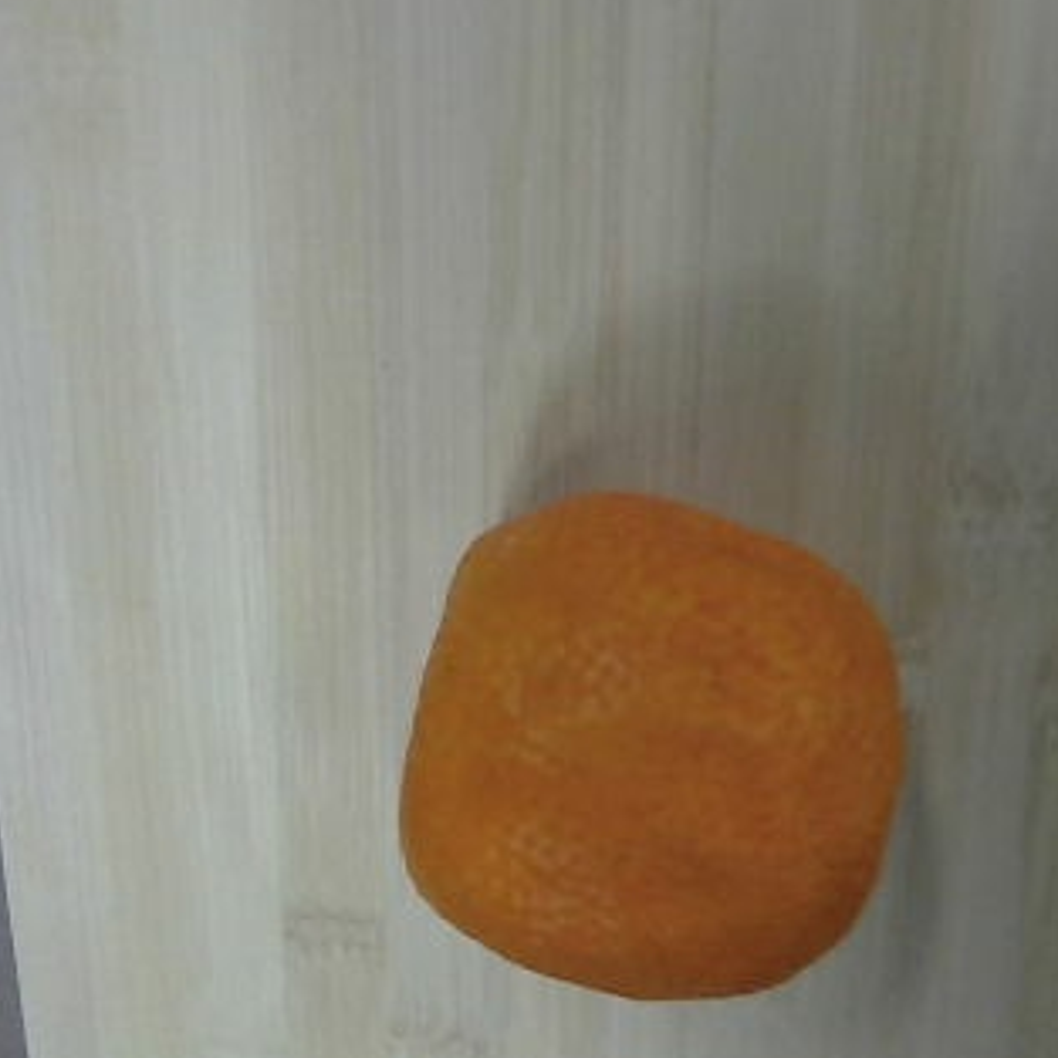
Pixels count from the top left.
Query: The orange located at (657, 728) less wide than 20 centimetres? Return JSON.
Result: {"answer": true}
